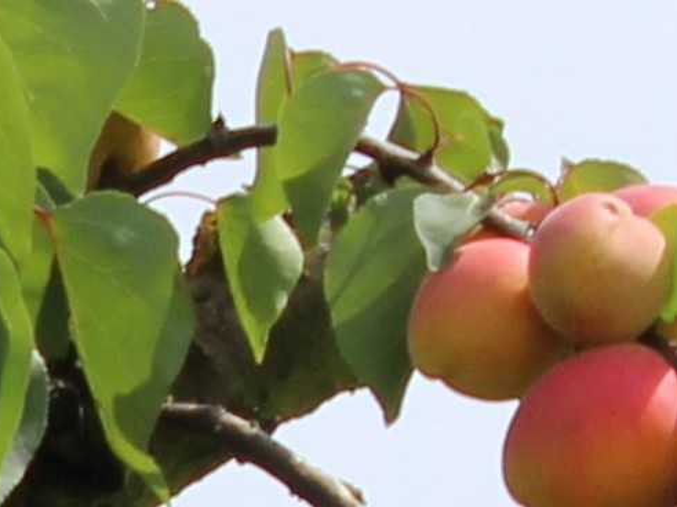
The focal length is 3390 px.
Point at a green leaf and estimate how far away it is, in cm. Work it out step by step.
Pixel: (126, 316)
Opposite edges: (106, 192), (162, 498)
Apparent size = √((162 - 106)² + (498 - 192)²) = 311 px
Physical size ≈ 7.0 cm
Distance = focal length × physical size / apparent size = 3390 × 7.0 / 311 = 76.3 cm
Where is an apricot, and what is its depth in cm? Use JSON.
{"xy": [603, 444], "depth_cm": 76.4}
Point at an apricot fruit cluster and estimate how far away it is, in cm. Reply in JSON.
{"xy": [603, 361], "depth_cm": 78.1}
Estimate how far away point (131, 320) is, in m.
0.769
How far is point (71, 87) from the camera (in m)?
0.729
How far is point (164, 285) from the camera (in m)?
0.768
